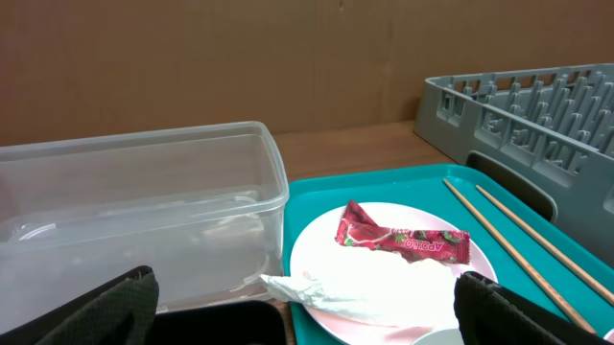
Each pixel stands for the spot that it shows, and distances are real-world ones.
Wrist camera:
the point at <49, 156> → the point at <338, 283> length: 346 millimeters
est. distance the point at <124, 104> to the point at <511, 111>: 710 millimeters
the point at <124, 104> depth value: 530 millimeters
farther target (the point at <234, 76>, the point at <49, 156>): The point at <234, 76>
the point at <507, 40> observed depth: 643 millimeters
